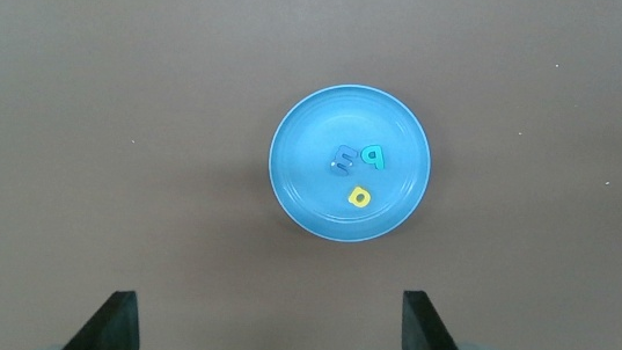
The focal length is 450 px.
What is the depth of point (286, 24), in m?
0.55
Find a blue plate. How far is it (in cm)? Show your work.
Location: (349, 163)
Edges: (293, 219), (405, 107)
Size in pixels = √((405 − 293)² + (219 − 107)²) = 158 px
Physical size ≈ 19.6 cm
Depth = focal length × physical size ÷ size in pixels = 450 × 19.6 ÷ 158 = 55.8 cm
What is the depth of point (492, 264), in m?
0.59
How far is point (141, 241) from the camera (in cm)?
60.5
